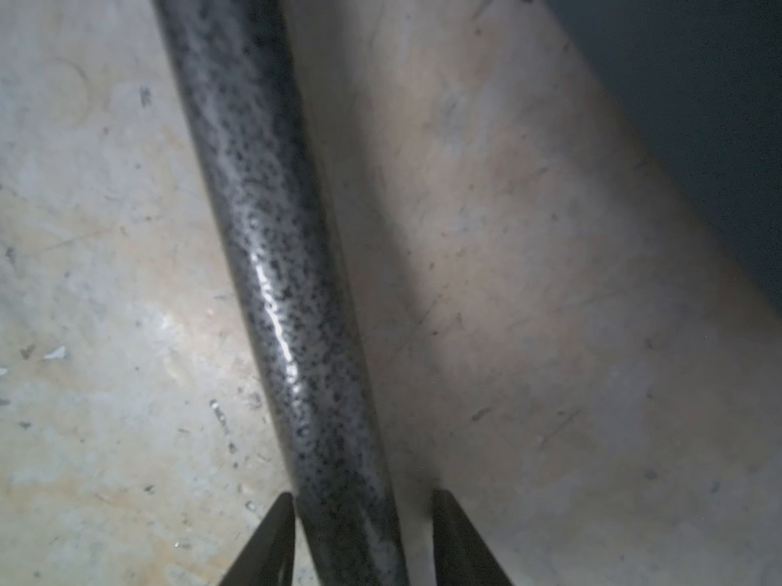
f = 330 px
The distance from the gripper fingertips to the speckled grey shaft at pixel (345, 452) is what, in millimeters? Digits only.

32

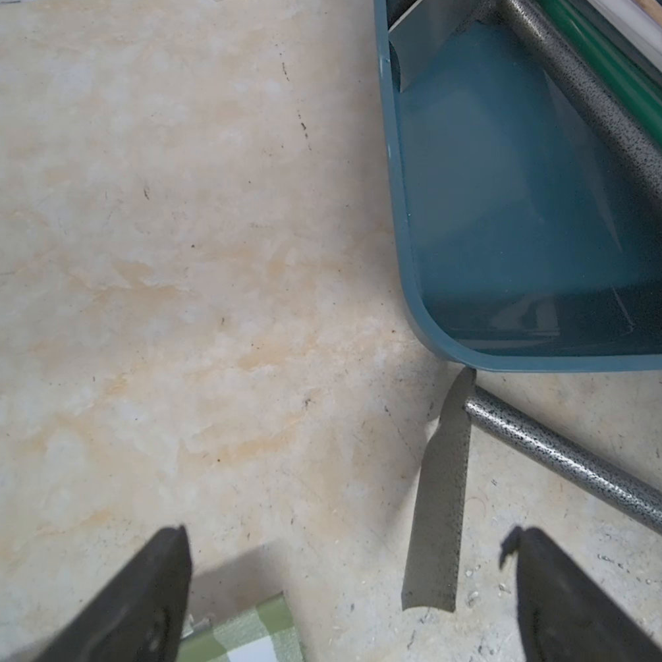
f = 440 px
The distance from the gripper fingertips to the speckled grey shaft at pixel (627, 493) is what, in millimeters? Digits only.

237

